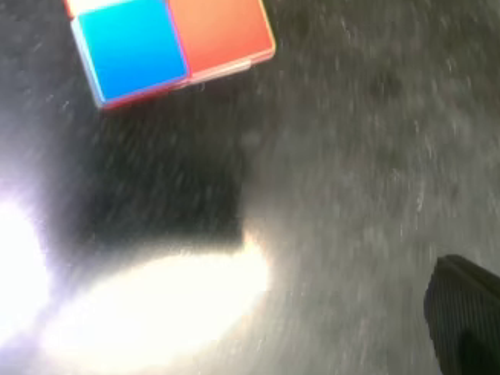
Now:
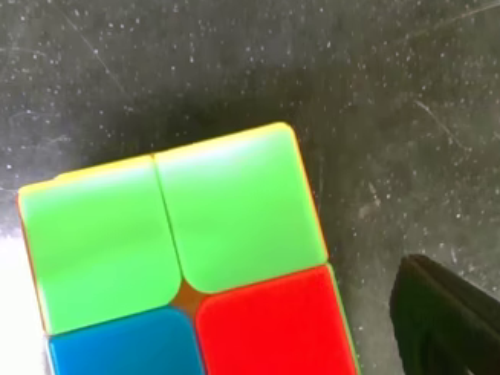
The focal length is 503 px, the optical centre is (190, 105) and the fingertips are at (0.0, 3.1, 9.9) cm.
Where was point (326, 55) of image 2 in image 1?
out of view
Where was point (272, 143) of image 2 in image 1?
out of view
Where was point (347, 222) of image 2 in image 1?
[270, 2]
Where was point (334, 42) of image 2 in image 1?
out of view
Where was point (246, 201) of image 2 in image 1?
out of view
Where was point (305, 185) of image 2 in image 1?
out of view
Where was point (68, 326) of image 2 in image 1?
[87, 8]
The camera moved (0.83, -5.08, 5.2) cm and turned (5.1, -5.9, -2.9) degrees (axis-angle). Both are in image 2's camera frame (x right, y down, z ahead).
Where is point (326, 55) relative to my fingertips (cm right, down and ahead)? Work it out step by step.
Match in image 1: out of view, so can't triangulate
Depth by eye ~ 13.9 cm
Right of the camera = (x - centre x) * depth / focal length = (326 - 190) * 13.9 / 503 = 3.8 cm
Down from the camera = (y - centre y) * depth / focal length = (55 - 105) * 13.9 / 503 = -1.4 cm
From the fingertips = (right, down, depth) - fingertips = (3.8, -1.4, 13.9) - (0.0, 3.1, 9.9) = (3.8, -4.5, 4.0) cm
Between the fingers? no
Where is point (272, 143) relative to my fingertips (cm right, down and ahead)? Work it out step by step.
Match in image 1: out of view, so can't triangulate
Depth by eye ~ 8.7 cm
Right of the camera = (x - centre x) * depth / focal length = (272 - 190) * 8.7 / 503 = 1.4 cm
Down from the camera = (y - centre y) * depth / focal length = (143 - 105) * 8.7 / 503 = 0.7 cm
From the fingertips = (right, down, depth) - fingertips = (1.4, 0.7, 8.7) - (0.0, 3.1, 9.9) = (1.4, -2.4, -1.2) cm
Between the fingers? no
